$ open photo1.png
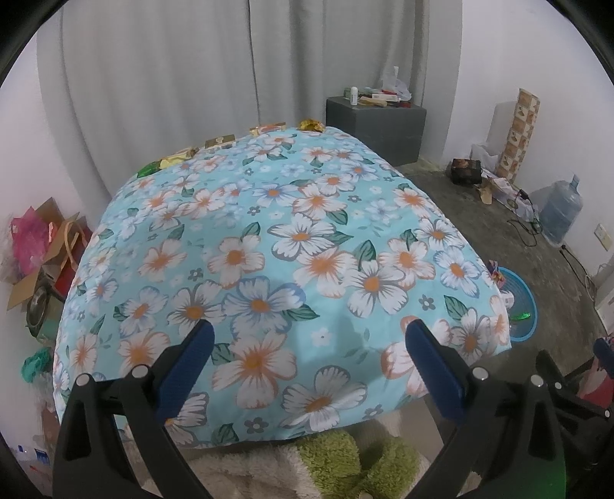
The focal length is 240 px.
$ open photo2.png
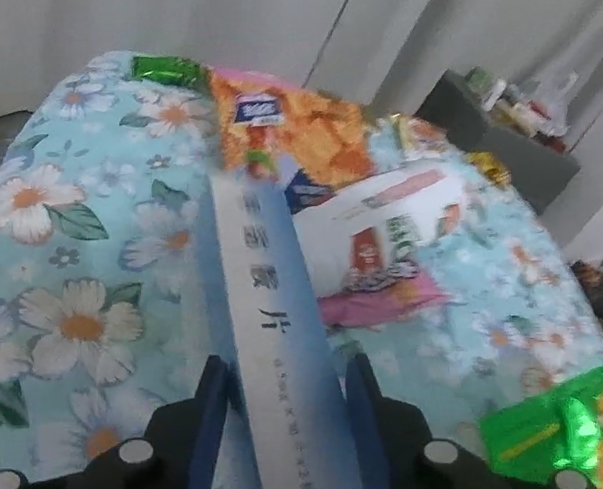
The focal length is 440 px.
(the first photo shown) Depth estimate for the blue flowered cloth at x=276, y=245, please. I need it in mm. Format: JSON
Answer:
{"result_mm": 253}
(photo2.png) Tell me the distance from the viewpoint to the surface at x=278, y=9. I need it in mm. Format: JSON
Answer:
{"result_mm": 974}
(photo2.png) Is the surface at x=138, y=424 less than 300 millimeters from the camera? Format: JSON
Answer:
{"result": true}
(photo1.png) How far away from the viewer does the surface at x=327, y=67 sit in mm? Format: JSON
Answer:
{"result_mm": 998}
